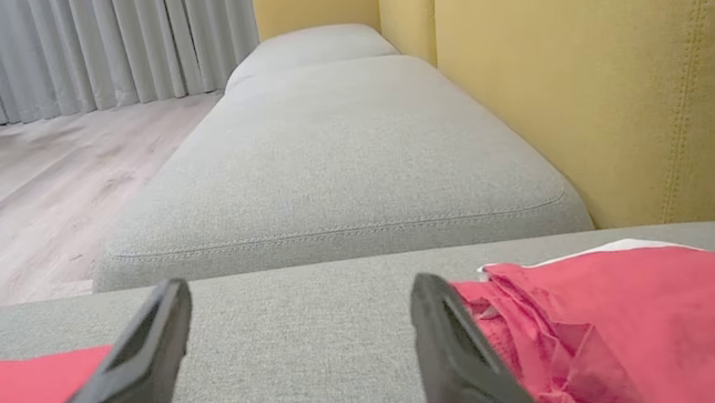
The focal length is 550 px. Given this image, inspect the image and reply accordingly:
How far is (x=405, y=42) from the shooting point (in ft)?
6.060

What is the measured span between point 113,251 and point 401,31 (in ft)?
5.062

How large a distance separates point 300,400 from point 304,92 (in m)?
0.870

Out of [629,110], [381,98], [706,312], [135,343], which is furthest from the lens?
[381,98]

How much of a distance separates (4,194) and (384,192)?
1996 mm

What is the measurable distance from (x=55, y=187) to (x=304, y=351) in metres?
2.065

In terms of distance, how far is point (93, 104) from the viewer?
140.99 inches

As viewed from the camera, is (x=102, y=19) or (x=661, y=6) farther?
(x=102, y=19)

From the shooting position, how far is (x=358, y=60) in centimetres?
140.3

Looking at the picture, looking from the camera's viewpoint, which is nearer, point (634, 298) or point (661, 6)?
point (634, 298)

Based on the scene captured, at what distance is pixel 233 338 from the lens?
0.314 m

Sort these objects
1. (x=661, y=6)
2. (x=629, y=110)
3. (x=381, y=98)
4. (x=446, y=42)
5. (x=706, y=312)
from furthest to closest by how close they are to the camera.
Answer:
(x=446, y=42), (x=381, y=98), (x=629, y=110), (x=661, y=6), (x=706, y=312)

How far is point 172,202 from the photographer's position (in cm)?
63.4

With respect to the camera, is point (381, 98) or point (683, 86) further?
point (381, 98)

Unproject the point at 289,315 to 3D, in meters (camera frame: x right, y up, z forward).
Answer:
(-0.043, -0.072, 0.337)

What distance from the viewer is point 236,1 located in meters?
3.456

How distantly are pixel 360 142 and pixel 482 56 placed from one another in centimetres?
45.3

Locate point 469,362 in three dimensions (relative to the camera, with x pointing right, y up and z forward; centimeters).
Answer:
(1.7, -2.5, 8.4)

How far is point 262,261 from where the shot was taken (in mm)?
558

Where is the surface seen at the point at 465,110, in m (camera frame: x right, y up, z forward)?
(0.159, 0.135, 0.864)

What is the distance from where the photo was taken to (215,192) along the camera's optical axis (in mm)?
635

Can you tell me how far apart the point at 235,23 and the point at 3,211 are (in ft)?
6.916

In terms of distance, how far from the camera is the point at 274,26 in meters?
2.750
